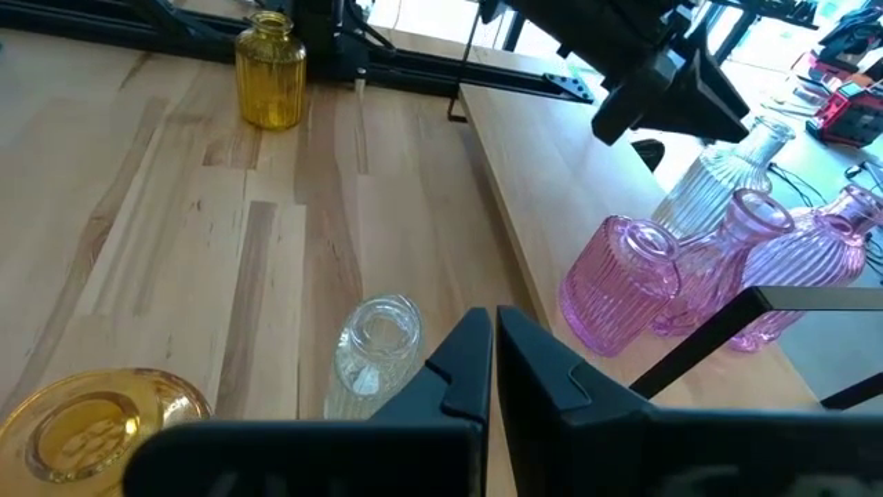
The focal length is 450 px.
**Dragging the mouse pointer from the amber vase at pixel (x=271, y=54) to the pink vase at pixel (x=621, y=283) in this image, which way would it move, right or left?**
Right.

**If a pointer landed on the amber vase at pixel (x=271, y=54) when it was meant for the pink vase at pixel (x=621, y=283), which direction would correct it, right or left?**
Right.

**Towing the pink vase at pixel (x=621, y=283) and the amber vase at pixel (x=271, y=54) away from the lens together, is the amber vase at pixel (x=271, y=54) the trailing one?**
No.

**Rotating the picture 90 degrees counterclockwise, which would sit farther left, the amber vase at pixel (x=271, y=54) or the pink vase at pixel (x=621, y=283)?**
The amber vase.

